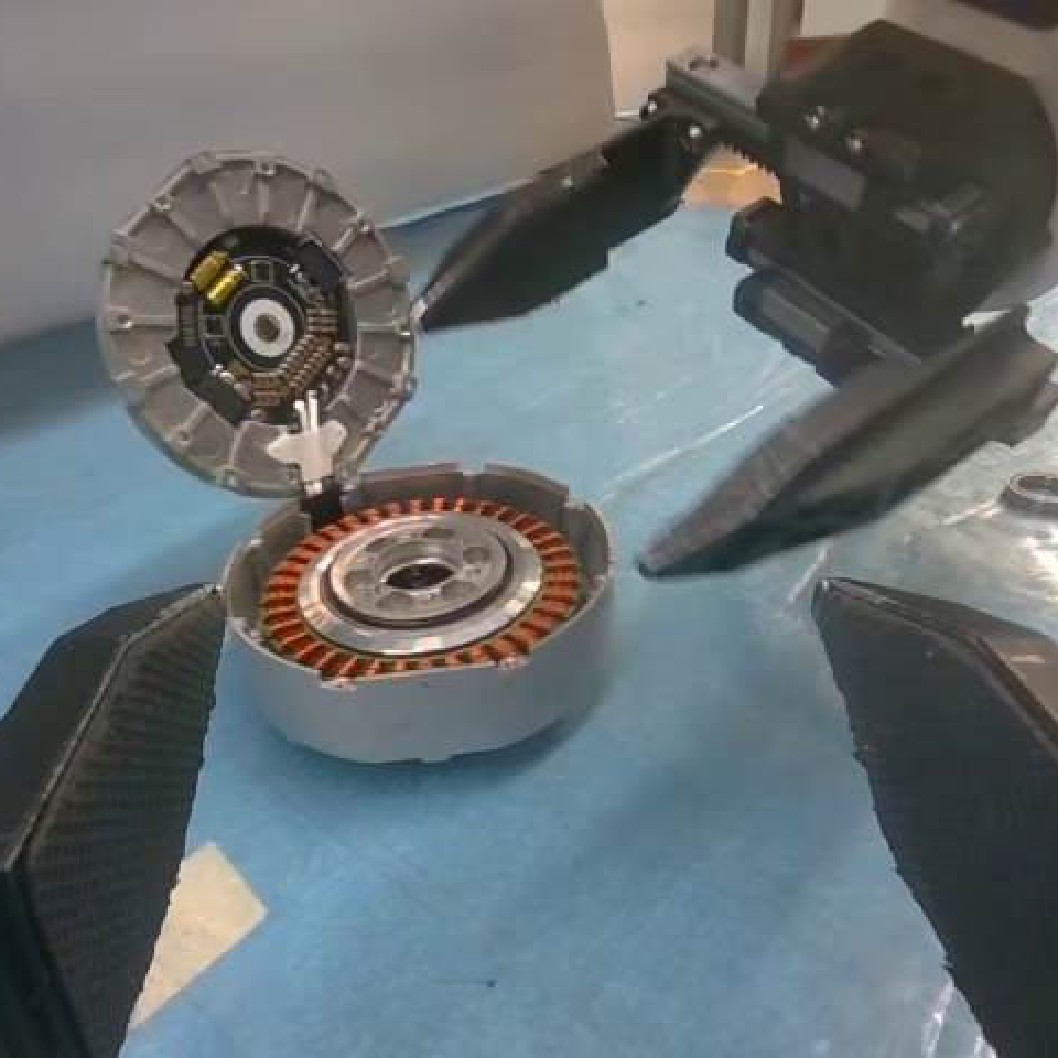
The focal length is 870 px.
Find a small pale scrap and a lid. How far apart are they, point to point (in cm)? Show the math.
Small pale scrap: at (214, 909), depth: about 17.0 cm
Lid: at (254, 318), depth: about 23.2 cm
Offset in the image plane: about 13.2 cm
Depth offset = 23.2 - 17.0 = 6.2 cm
Distance = sqrt(offset in the image plane^2 + depth offset^2) = sqrt(13.2^2 + 6.2^2) = 14.6 cm
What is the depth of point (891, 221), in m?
0.15
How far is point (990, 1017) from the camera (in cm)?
7.3
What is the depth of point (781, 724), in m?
0.20
